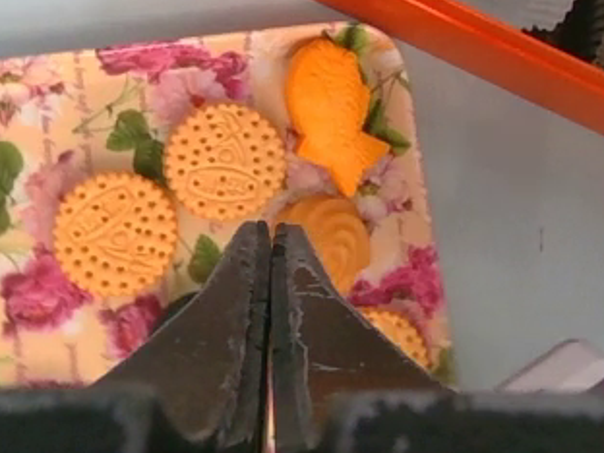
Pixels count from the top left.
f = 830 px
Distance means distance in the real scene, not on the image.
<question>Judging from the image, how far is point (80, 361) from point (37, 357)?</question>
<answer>0.016 m</answer>
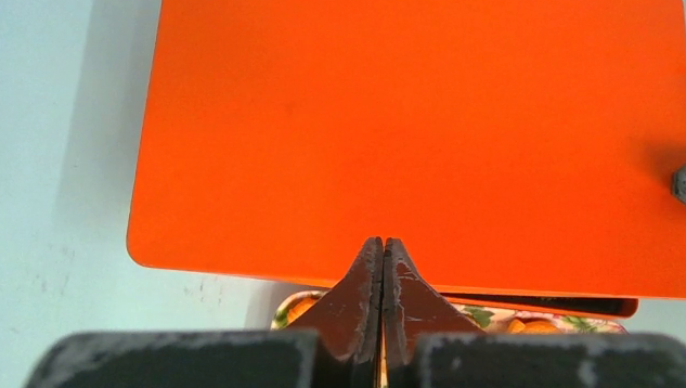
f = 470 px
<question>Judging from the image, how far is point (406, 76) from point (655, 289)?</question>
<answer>0.176 m</answer>
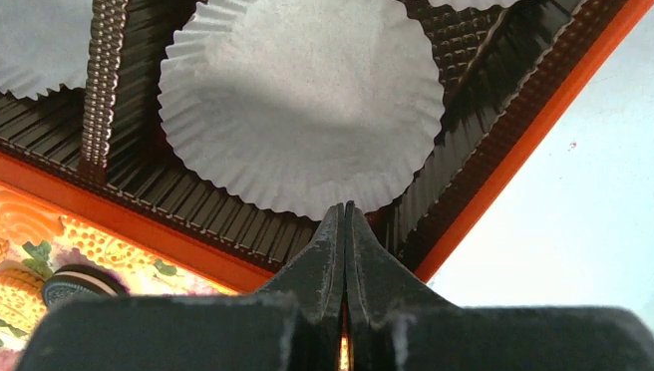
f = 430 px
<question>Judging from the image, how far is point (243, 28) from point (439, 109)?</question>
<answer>0.069 m</answer>
